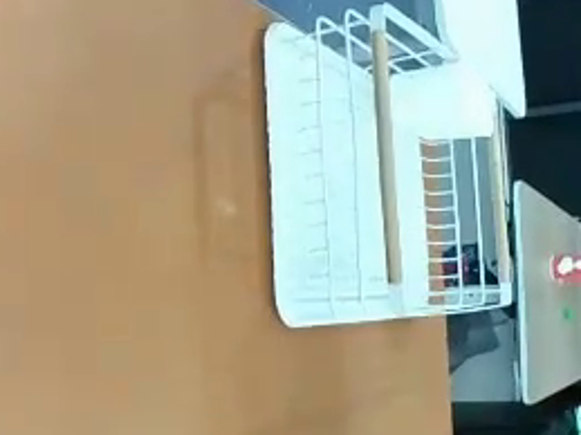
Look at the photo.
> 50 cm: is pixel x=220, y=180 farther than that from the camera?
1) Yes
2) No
1)
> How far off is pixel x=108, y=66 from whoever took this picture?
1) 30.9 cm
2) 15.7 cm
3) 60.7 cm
3)
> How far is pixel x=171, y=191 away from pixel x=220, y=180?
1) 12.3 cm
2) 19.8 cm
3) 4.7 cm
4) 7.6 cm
4)
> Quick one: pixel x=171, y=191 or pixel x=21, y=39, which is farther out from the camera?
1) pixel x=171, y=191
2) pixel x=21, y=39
1)
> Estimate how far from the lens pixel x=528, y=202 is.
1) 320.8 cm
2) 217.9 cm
2)
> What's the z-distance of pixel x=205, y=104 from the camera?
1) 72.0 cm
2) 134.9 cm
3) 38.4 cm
1)
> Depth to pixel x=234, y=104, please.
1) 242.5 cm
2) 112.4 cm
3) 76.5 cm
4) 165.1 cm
3)
